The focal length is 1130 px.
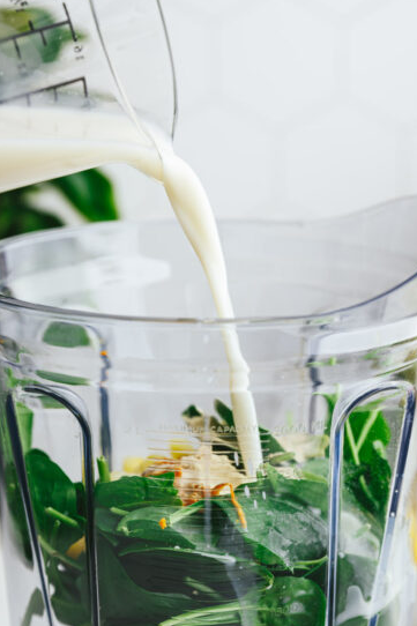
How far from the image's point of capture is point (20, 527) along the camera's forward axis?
0.54m

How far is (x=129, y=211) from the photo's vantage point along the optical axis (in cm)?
113

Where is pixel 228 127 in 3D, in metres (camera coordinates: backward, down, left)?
(-1.11, -0.18, -0.02)

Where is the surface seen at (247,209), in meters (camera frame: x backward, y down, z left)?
(-1.14, -0.10, -0.04)

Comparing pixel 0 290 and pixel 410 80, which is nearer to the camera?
pixel 0 290

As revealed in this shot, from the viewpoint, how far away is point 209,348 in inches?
18.8

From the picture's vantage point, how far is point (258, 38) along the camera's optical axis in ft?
3.60

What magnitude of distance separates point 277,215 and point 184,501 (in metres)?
0.69

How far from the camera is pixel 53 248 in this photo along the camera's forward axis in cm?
60

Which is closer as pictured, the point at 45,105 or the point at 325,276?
the point at 45,105

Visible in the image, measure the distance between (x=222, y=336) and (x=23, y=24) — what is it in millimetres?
169

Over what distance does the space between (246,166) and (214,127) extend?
0.05 m

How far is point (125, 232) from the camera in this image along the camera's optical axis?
2.08ft

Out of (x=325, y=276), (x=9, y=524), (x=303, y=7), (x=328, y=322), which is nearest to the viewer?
(x=328, y=322)

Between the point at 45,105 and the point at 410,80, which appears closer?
the point at 45,105

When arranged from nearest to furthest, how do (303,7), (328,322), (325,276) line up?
(328,322), (325,276), (303,7)

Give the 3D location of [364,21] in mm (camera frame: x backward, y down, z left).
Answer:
(-1107, -277, -149)

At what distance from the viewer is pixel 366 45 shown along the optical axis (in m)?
1.11

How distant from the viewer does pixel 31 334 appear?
49cm

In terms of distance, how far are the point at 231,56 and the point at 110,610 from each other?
72 centimetres

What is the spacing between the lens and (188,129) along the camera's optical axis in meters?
1.11

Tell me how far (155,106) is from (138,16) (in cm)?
4

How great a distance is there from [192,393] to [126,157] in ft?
0.42
